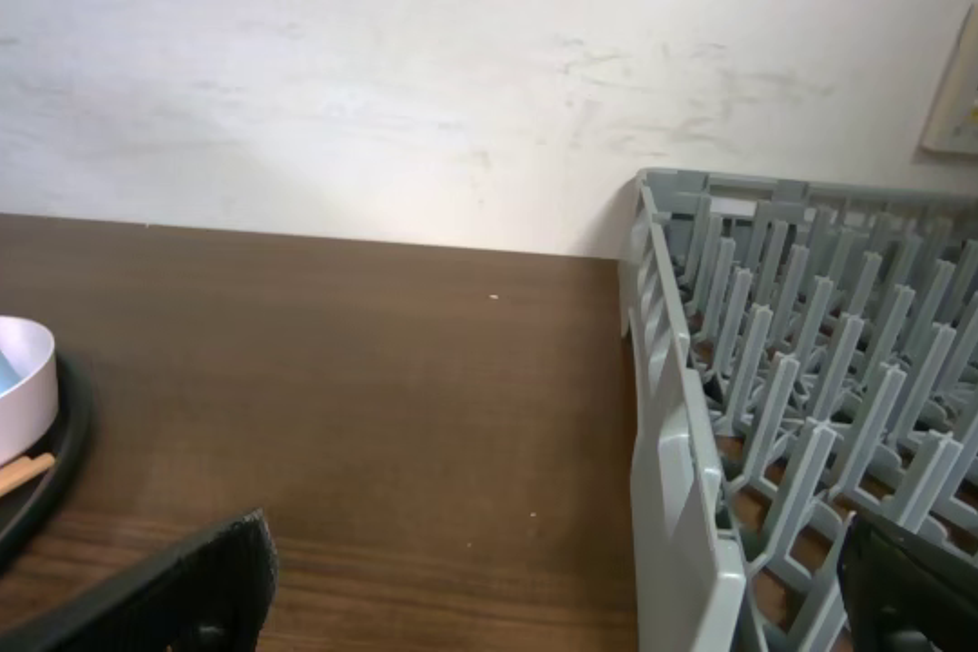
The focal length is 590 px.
* **finger-to-shallow black tray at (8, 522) gap:** 325 mm
* **the small white dish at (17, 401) distance along gripper axis:** 182 mm
* **required lateral move for the small white dish:** left
